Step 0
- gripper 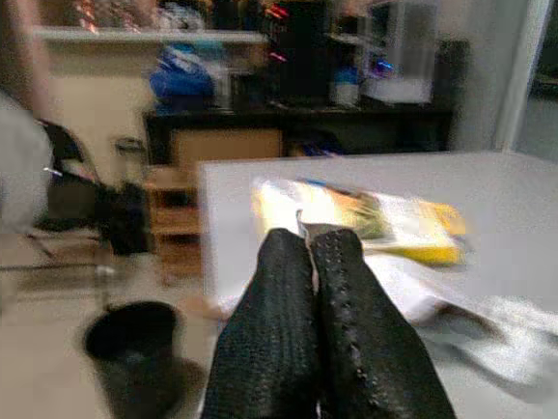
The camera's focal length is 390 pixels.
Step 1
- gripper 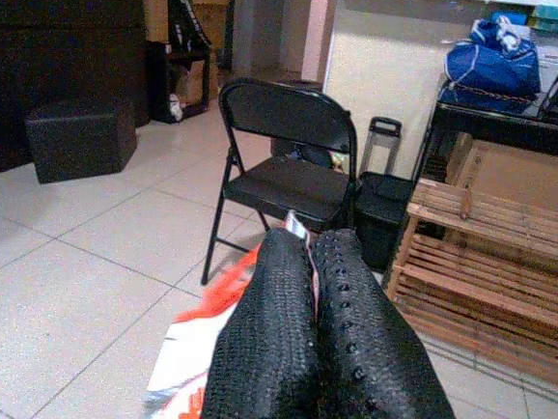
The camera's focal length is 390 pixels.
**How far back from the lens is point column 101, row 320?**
1.080 m

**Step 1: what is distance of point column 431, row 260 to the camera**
1.081 m

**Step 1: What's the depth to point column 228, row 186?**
1.139 m

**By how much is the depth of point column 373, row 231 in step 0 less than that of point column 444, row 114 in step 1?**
0.681 m

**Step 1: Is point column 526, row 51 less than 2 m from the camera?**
Yep

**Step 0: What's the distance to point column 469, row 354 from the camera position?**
0.278 m

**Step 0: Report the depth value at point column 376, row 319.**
0.064 m

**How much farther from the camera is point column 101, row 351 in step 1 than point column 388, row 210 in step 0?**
0.586 m

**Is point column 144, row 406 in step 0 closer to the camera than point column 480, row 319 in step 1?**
Yep

